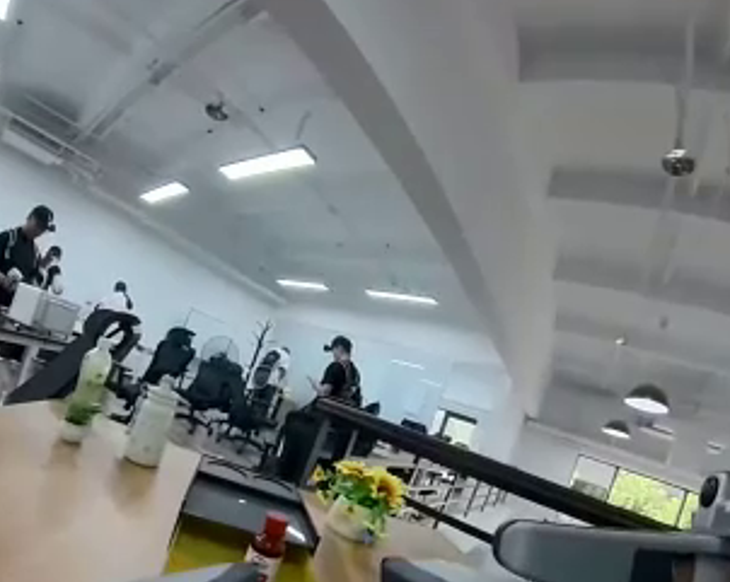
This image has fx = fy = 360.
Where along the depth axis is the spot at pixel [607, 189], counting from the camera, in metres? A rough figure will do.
3.3 m

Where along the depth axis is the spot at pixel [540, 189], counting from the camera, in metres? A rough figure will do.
3.6 m

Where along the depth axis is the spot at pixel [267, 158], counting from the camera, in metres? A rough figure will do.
3.3 m

